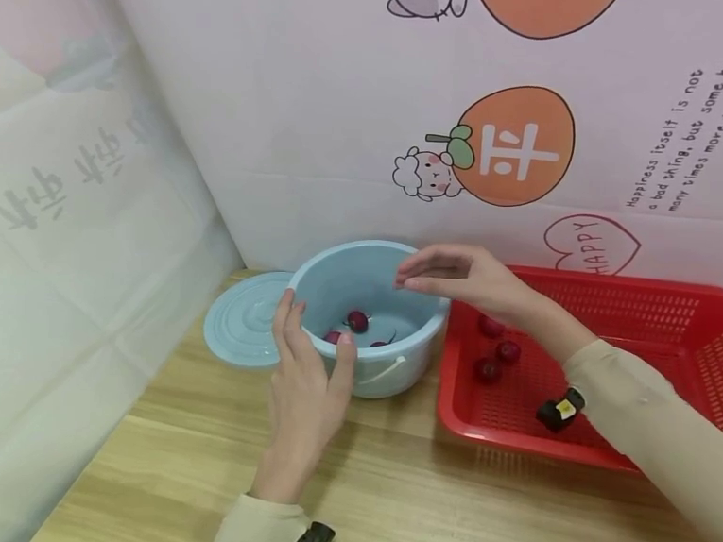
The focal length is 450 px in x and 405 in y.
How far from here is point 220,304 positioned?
0.724m

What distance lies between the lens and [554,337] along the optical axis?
0.424m

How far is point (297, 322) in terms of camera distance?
0.492 metres

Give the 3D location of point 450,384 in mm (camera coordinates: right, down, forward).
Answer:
(97, 136, 491)

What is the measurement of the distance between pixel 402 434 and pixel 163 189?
0.469 m

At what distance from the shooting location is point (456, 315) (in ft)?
1.856

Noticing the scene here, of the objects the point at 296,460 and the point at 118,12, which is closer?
the point at 296,460

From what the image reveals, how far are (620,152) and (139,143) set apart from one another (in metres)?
0.548

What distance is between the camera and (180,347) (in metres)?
0.683

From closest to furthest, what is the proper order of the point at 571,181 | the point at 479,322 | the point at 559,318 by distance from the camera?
the point at 559,318
the point at 571,181
the point at 479,322

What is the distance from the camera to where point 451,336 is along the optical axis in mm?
533

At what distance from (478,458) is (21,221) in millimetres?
558

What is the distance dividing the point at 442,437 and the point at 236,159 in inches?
18.73

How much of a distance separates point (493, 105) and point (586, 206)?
0.571ft

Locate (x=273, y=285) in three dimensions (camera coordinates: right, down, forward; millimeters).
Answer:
(-139, 25, 726)

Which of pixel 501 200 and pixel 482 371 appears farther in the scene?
pixel 482 371

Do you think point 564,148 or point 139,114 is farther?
point 139,114

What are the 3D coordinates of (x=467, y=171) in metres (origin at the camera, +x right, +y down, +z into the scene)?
(0.122, -0.127, 0.504)

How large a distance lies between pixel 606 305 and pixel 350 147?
1.386ft

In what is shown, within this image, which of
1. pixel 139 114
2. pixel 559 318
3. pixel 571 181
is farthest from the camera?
pixel 139 114

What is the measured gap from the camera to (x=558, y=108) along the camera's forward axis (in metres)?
0.417

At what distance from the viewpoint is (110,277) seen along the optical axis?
1.835 feet

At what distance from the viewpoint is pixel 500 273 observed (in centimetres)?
44.9
